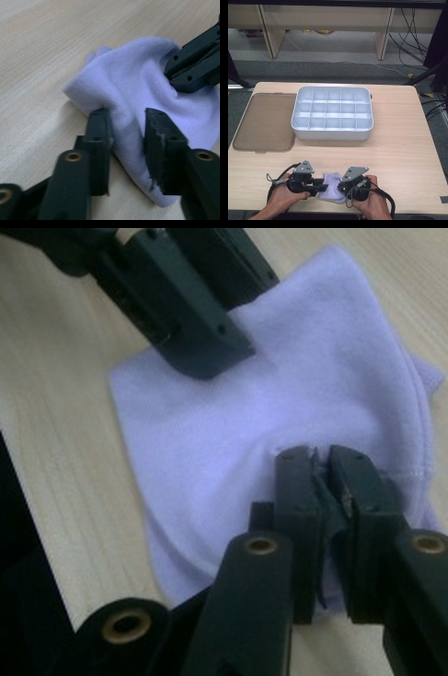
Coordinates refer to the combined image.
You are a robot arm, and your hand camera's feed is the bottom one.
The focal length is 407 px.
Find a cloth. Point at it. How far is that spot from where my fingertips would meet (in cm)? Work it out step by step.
Where the fingertips would meet: pixel (313, 475), depth ≈ 11.2 cm
Cloth: pixel (297, 387), depth ≈ 10.5 cm
Forward = object depth − fingertip depth = 10.5 − 11.2 = -0.7 cm
Right of the fingertips ≈ -0.5 cm
Down from the fingertips ≈ -2.3 cm
Total distance = √(forward² + right² + down²) = √((-0.7)² + (-0.5)² + (-2.3)²) = 2.5 cm
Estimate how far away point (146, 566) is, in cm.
11.4
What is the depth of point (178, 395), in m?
0.118
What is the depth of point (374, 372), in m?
0.095
